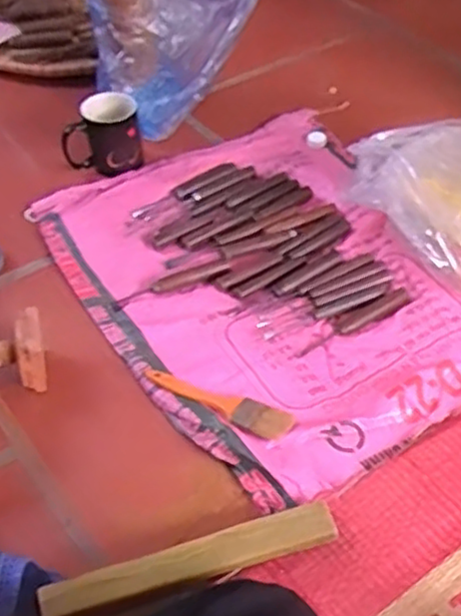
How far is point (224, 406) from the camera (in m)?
0.792
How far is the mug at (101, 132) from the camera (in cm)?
103.8
